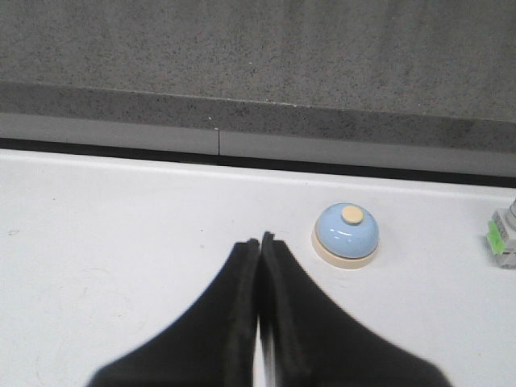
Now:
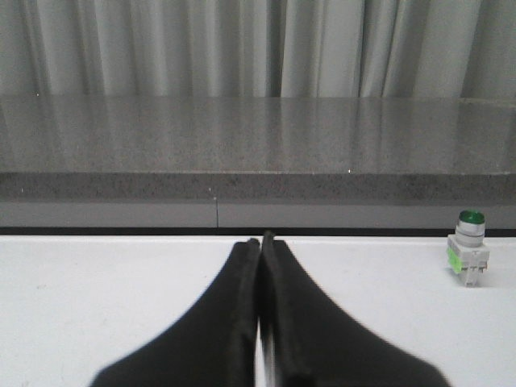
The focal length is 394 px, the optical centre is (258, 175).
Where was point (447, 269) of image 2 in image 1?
[483, 239]
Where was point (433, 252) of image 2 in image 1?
[473, 210]
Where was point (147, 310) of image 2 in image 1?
[135, 277]
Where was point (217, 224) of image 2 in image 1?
[218, 152]
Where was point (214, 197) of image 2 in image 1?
[216, 128]
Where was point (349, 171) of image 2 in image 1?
[389, 108]
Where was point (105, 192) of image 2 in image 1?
[79, 110]
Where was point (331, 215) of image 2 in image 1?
[356, 153]
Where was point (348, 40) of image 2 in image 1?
out of view
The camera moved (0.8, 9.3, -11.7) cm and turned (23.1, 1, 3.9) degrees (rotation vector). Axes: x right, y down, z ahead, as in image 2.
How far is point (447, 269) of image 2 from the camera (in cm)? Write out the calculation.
Match in image 1: (483, 239)
Lens distortion: small
Without the rotation = (483, 239) rotated by (-23.1, -1, -3.9) degrees = (518, 403)
Parallax in y = 403 − 269 = 134 px
Pixels from centre = 403 − 175 = 228 px
Depth = (focal length × move down − pixels from centre × move ahead) / parallax = (394 × 9.3 − 228 × (-11.7)) / 134 = (3664.2 − (-2667.6)) / 134 = 6331.8 / 134 = 47.3 cm
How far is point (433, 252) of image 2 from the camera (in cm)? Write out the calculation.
Match in image 1: (473, 210)
Lens distortion: small
Without the rotation = (473, 210) rotated by (-23.1, -1, -3.9) degrees = (497, 367)
Parallax in y = 367 − 252 = 115 px
Pixels from centre = 367 − 175 = 192 px
Depth = (focal length × move down − pixels from centre × move ahead) / parallax = (394 × 9.3 − 192 × (-11.7)) / 115 = (3664.2 − (-2246.4)) / 115 = 5910.6 / 115 = 51.4 cm
